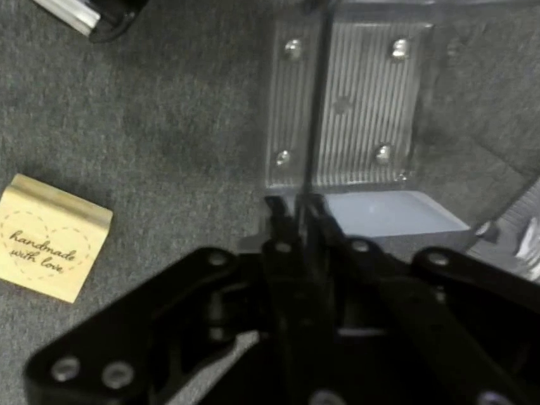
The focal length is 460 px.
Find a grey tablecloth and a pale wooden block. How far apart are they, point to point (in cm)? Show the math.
Grey tablecloth: pixel (161, 107), depth ~ 23.1 cm
Pale wooden block: pixel (40, 244), depth ~ 24.0 cm
Difference in the image plane ~ 9.4 cm
Depth difference = 24.0 - 23.1 = 0.9 cm
Total distance = sqrt(difference in the image plane**2 + depth difference**2) = sqrt(9.4**2 + 0.9**2) = 9.4 cm
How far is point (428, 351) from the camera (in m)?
0.080
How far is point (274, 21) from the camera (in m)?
0.215
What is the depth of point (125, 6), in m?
0.152
